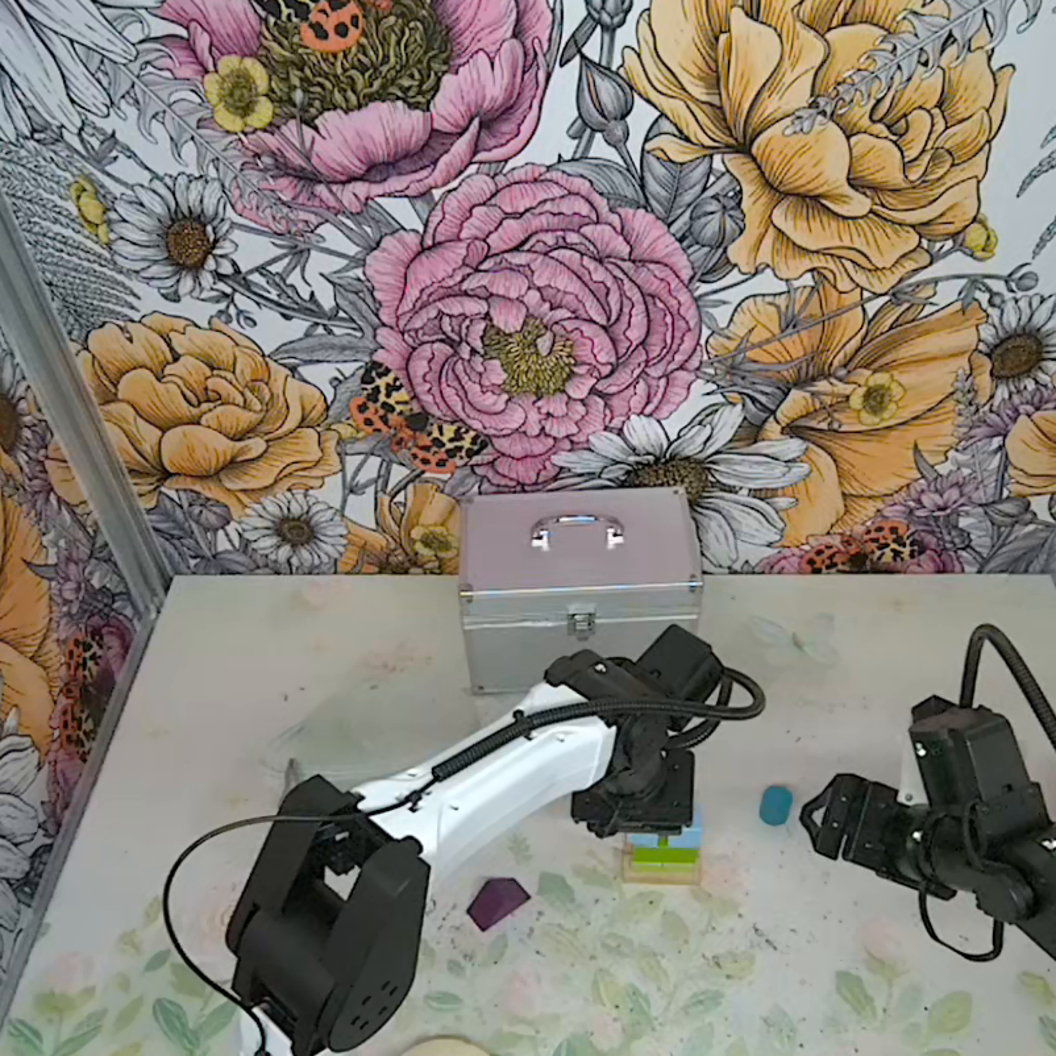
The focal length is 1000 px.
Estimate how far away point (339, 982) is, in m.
0.52
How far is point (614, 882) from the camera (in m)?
0.97
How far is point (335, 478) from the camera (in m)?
1.15
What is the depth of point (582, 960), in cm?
92.5
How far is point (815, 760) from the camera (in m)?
1.09
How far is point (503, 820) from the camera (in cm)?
60.1
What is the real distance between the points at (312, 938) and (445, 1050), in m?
0.35
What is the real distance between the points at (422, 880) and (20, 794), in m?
0.66
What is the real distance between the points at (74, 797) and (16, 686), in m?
0.17
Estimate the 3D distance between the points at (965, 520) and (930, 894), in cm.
62.6
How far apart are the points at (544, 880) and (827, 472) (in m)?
0.56
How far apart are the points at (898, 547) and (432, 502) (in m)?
0.58
